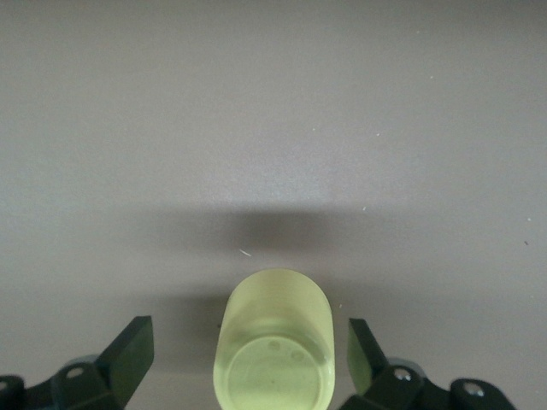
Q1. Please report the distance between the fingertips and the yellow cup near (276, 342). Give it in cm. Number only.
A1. 2.5

